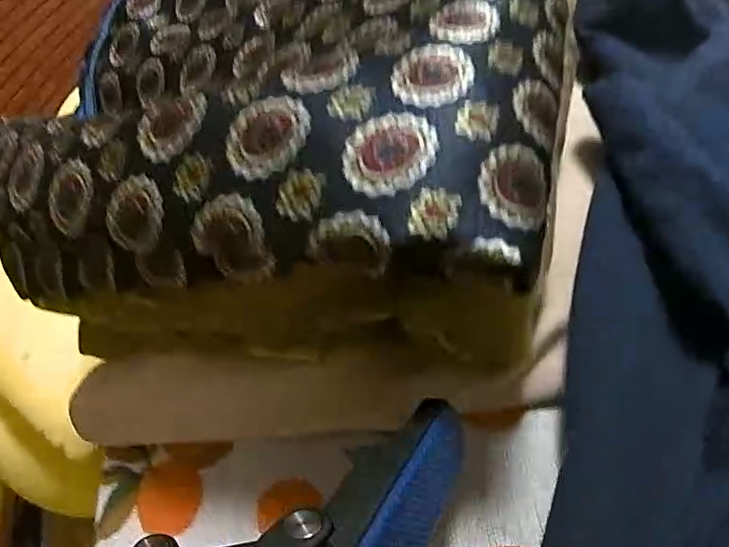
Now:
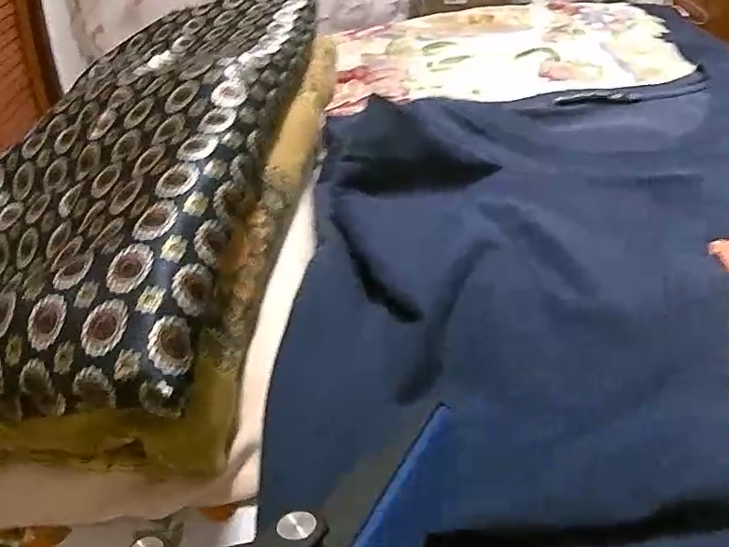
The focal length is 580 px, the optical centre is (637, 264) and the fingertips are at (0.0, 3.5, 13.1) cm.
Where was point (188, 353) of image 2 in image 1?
[541, 200]
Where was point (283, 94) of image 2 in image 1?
out of view
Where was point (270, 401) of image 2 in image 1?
[578, 276]
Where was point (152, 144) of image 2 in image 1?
out of view
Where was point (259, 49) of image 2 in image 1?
out of view
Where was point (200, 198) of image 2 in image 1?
[527, 5]
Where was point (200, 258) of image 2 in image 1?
[543, 76]
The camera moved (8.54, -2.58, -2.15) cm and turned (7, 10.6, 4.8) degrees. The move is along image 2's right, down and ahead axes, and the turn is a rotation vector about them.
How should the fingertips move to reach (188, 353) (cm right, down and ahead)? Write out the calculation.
Match in image 1: (541, 200)
Lens distortion: too large to triangulate
Depth by eye ≈ 12.0 cm
Right of the camera ≈ -12.2 cm
Down from the camera ≈ 2.4 cm
From the fingertips = (right, down, depth) - fingertips = (-12.2, 2.4, 12.0) - (0.0, 3.5, 13.1) = (-12.2, -1.1, -1.1) cm
Between the fingers? no
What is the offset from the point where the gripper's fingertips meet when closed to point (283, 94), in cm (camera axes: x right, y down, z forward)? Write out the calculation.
Match in image 1: out of view, so can't triangulate
Depth by eye ≈ 22.3 cm
Right of the camera ≈ -16.4 cm
Down from the camera ≈ -7.9 cm
From the fingertips = (right, down, depth) - fingertips = (-16.4, -7.9, 22.3) - (0.0, 3.5, 13.1) = (-16.4, -11.4, 9.2) cm
Between the fingers? no
